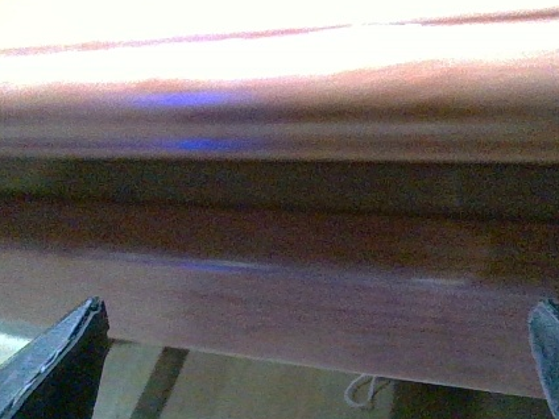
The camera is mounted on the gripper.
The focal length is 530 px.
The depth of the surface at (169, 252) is 13.7 centimeters.
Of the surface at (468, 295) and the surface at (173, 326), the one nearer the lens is the surface at (468, 295).
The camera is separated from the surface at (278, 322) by 13.8 centimeters.
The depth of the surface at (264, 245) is 13.1 centimeters.
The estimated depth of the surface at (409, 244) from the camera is 12.3 centimeters.
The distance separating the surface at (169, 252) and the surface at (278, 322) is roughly 3.4 centimeters.
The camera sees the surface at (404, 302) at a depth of 12.1 centimeters.
